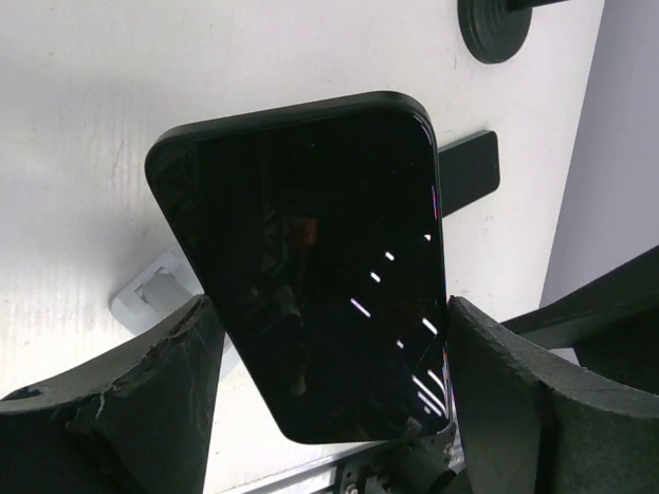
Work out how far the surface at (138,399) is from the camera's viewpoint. 8 cm
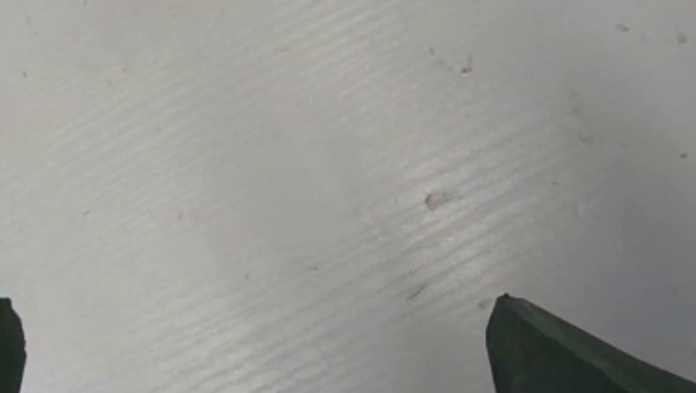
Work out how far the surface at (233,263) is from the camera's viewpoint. 28 cm
